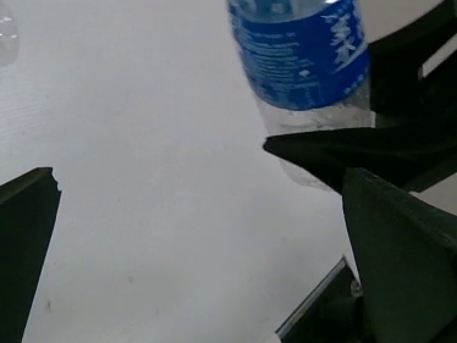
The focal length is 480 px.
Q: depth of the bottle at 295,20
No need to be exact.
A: roughly 220 millimetres
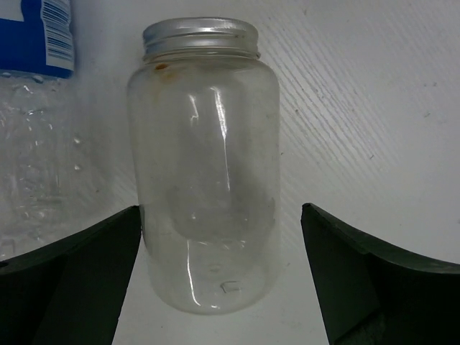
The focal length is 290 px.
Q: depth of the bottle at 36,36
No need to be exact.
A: roughly 117 millimetres
